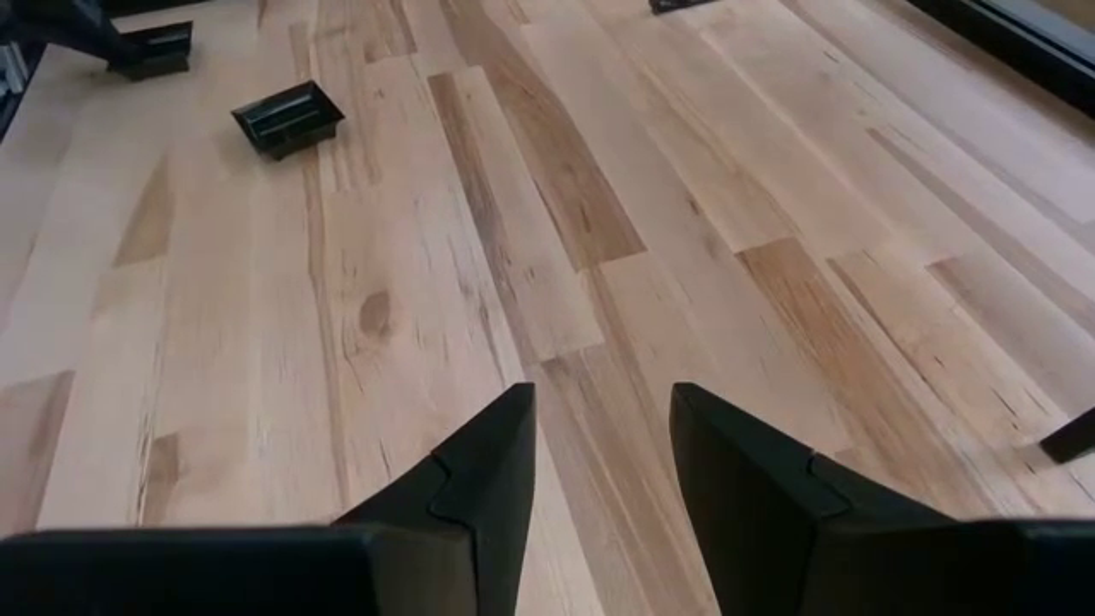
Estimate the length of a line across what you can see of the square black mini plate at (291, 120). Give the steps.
True span ≈ 6.1 cm
Edges: (248, 138), (332, 103)
Apparent span = √((332 - 248)² + (138 - 103)²) = 91 px
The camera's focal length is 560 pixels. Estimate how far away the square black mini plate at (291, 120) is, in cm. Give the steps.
Distance from the camera = focal length · true span / apparent span = 560 · 6.1 / 91 = 37.5 cm
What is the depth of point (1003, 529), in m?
0.04
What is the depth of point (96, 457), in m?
0.26
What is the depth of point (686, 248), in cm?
31.3
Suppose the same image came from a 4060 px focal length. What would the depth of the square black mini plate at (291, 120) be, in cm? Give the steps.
Distance from the camera = focal length · true span / apparent span = 4060 · 6.1 / 91 = 272.2 cm
